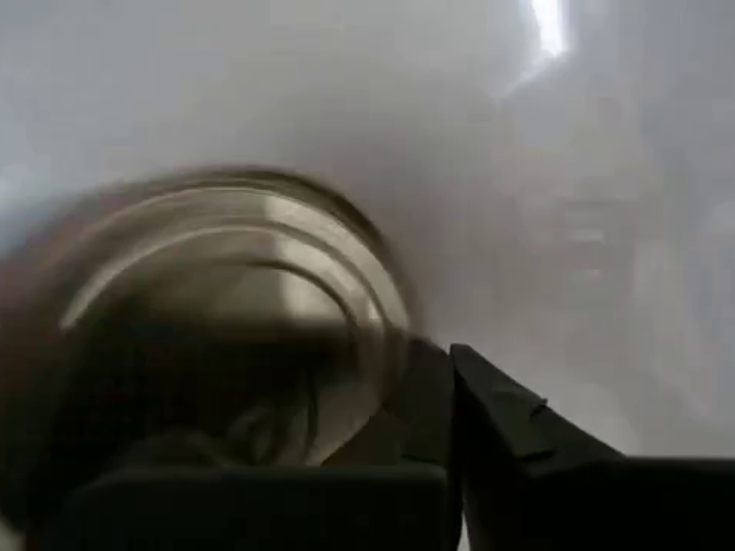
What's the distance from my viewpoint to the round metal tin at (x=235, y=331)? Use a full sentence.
Relative to the camera, the round metal tin at (x=235, y=331) sits at a depth of 12.3 centimeters.

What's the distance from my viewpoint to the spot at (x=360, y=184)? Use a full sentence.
Relative to the camera, the spot at (x=360, y=184) sits at a depth of 12.9 centimeters.

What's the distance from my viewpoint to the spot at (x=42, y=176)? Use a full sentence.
Relative to the camera, the spot at (x=42, y=176) sits at a depth of 13.7 centimeters.

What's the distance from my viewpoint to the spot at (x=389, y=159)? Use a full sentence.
Relative to the camera, the spot at (x=389, y=159) sits at a depth of 12.6 centimeters.

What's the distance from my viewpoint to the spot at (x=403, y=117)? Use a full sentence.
Relative to the camera, the spot at (x=403, y=117) sits at a depth of 12.3 centimeters.

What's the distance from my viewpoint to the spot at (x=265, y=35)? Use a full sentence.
Relative to the camera, the spot at (x=265, y=35) sits at a depth of 12.2 centimeters.

